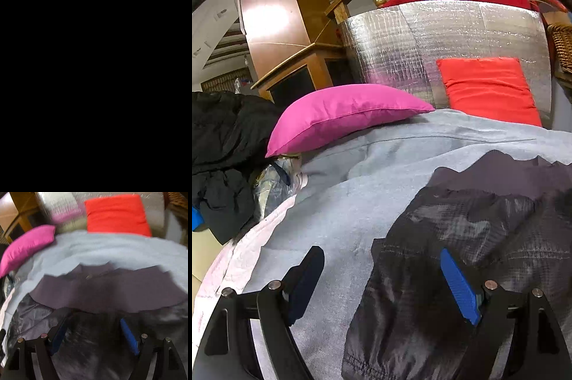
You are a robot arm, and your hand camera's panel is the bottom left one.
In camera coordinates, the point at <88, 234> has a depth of three hundred seventy-seven millimetres.
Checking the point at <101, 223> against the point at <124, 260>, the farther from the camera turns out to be the point at <101, 223>.
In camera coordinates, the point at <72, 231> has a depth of six hundred ninety-six millimetres.
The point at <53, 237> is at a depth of three hundred twenty-three millimetres.
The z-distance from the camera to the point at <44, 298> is one hundred seventy-six millimetres.
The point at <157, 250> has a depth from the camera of two hundred forty-five millimetres.
